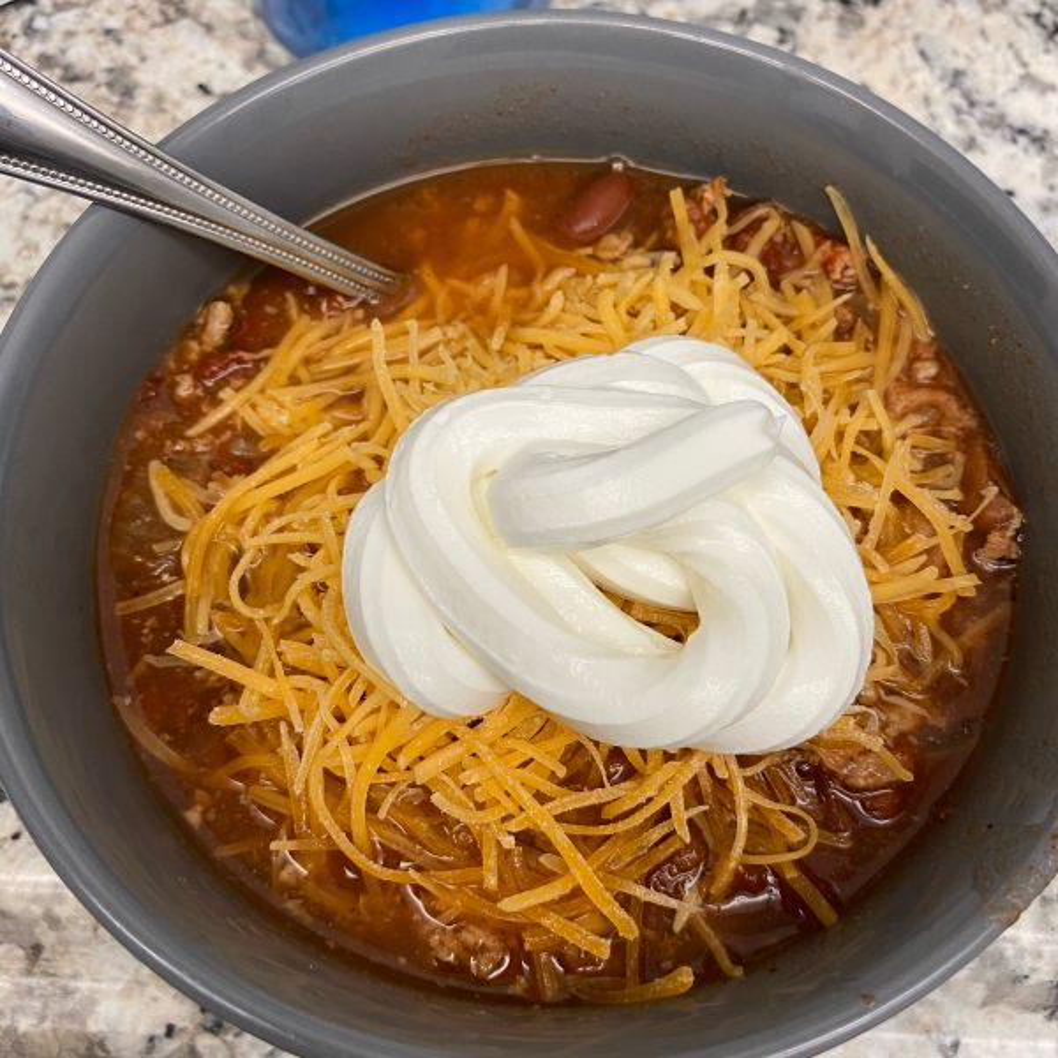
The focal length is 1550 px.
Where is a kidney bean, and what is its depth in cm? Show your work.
Location: (596, 208)
Opposite edges: (565, 237), (630, 177)
Span in pixels = √((630 - 565)² + (237 - 177)²) = 88 px
True span ≈ 1.5 cm
Depth = focal length × true span / span in pixels = 1550 × 1.5 / 88 = 26.4 cm
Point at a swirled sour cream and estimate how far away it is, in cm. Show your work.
Location: (623, 528)
Opposite edges: (353, 528), (866, 586)
Span in pixels = √((866 - 353)² + (586 - 528)²) = 516 px
True span ≈ 6.9 cm
Depth = focal length × true span / span in pixels = 1550 × 6.9 / 516 = 20.7 cm
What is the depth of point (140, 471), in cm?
24.4
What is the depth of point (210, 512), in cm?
23.9
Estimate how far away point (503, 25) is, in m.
0.238
